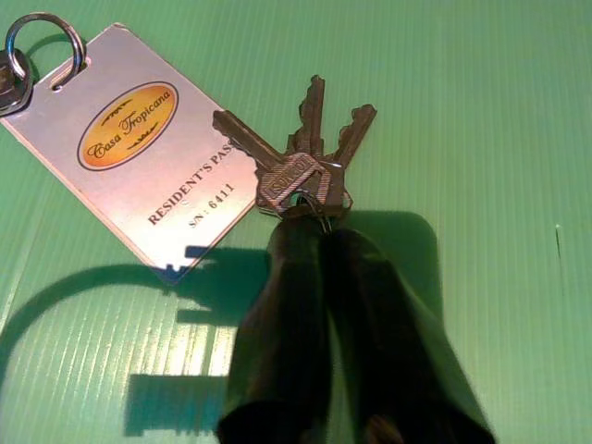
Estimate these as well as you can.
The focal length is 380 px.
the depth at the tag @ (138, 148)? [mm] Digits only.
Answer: 116
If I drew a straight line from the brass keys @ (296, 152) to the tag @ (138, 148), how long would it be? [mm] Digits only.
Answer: 49
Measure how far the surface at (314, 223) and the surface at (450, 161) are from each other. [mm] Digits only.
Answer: 49
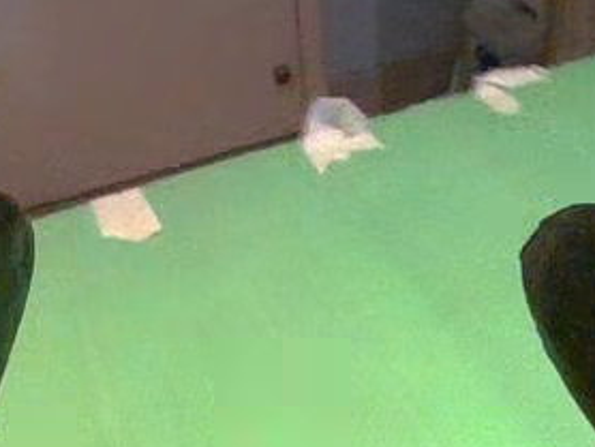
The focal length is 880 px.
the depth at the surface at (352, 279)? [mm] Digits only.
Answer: 455
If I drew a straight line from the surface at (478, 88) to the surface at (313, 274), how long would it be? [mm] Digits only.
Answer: 204
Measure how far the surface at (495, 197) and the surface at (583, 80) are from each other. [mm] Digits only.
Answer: 143
